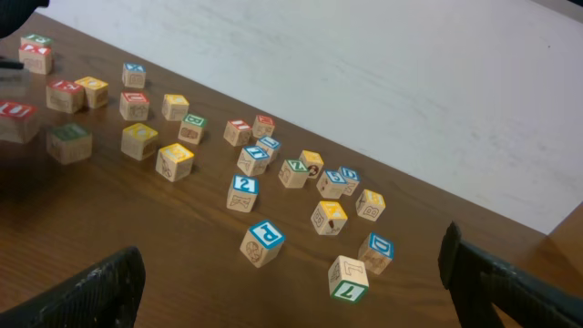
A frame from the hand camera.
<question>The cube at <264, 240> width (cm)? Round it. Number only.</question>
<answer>4</answer>
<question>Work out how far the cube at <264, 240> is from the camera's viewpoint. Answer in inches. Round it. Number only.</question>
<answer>11</answer>
